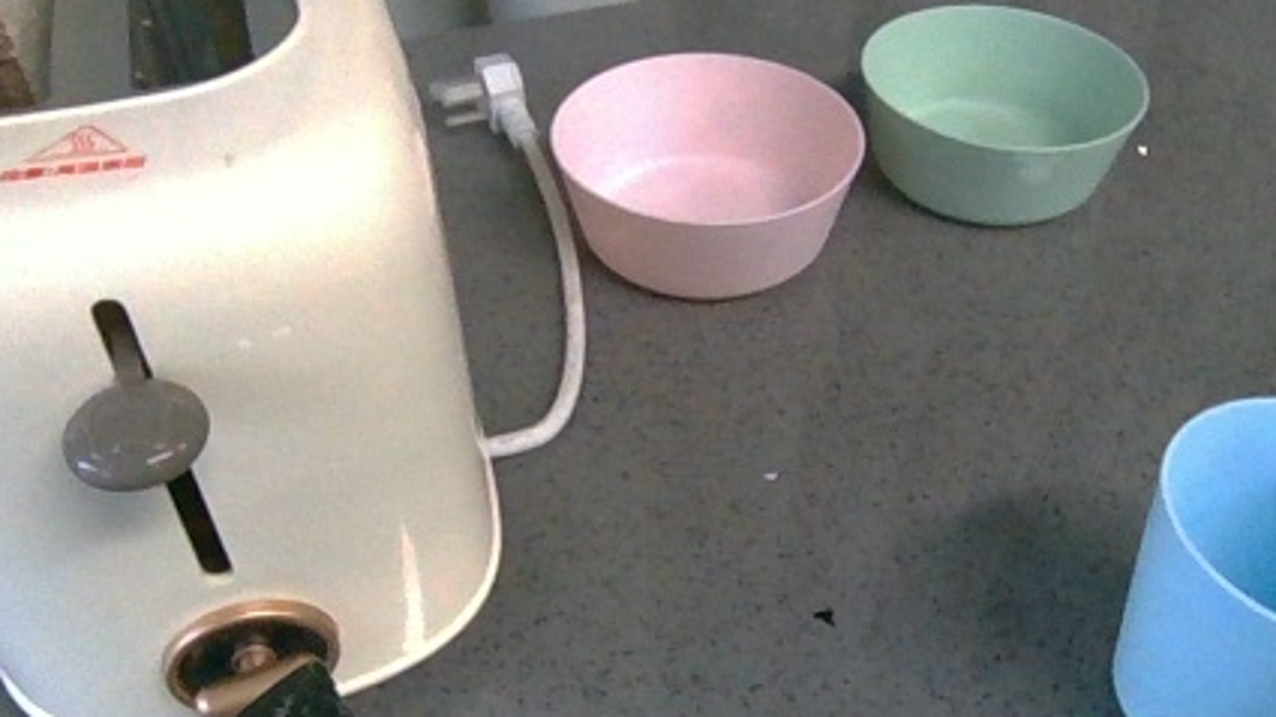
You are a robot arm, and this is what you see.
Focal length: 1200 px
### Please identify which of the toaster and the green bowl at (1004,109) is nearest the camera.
The toaster.

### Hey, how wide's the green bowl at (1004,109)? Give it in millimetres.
Approximately 112 mm.

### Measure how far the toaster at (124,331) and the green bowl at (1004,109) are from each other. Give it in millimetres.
Just about 419 mm.

